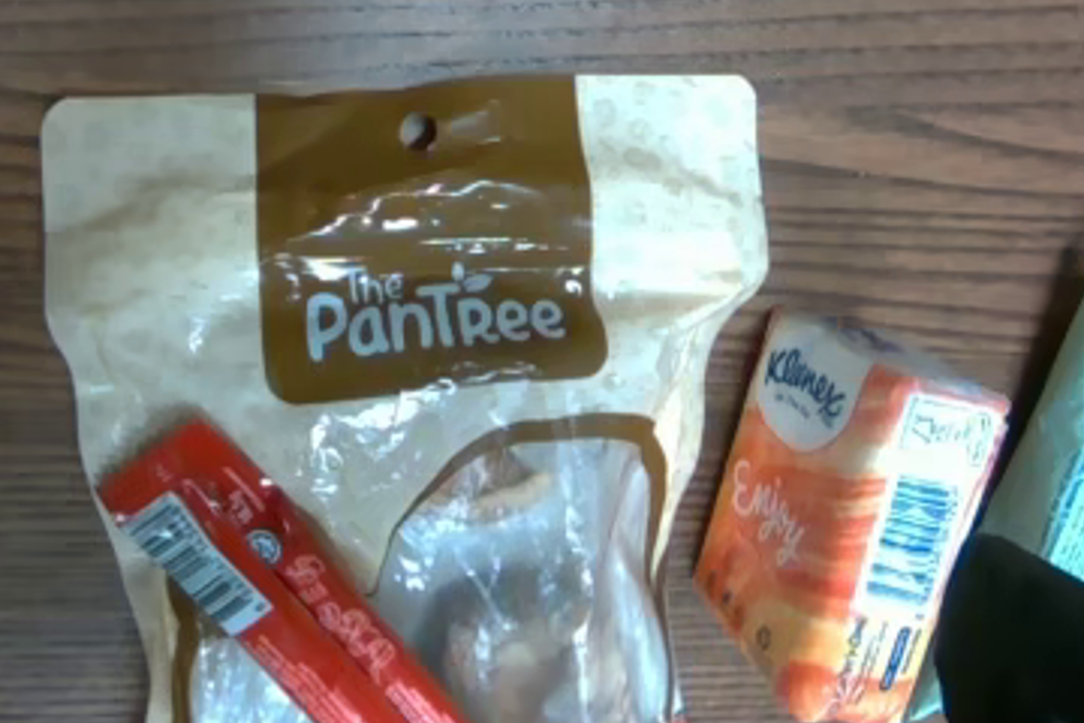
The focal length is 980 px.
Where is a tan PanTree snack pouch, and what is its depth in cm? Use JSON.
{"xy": [414, 278], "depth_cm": 20.2}
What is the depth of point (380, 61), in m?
0.211
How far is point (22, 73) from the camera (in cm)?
20.2
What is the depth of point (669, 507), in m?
0.239
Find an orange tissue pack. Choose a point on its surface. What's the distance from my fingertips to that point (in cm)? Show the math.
Where the fingertips would meet: pixel (397, 593), depth ≈ 9.5 cm
Orange tissue pack: pixel (868, 429), depth ≈ 19.0 cm
Ahead = object depth − fingertip depth = 19.0 − 9.5 = 9.5 cm
Right of the fingertips ≈ 9.1 cm
Down from the fingertips ≈ 0.2 cm
Straight-line distance = √(ahead² + right² + down²) = √(9.5² + 9.1² + 0.2²) = 13.2 cm
